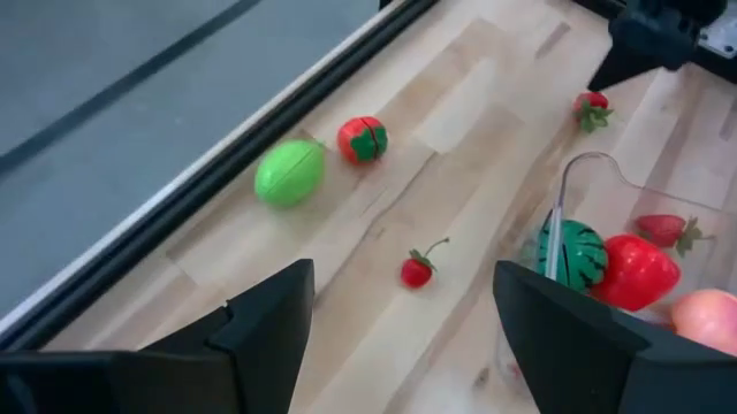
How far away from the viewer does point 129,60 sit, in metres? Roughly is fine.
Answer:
1.51 m
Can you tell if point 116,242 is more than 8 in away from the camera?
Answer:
yes
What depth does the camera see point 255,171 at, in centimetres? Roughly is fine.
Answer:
35 cm
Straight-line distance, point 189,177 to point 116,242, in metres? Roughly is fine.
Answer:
0.08 m
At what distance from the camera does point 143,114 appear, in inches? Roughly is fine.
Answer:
55 in
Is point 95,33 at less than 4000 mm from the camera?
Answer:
yes
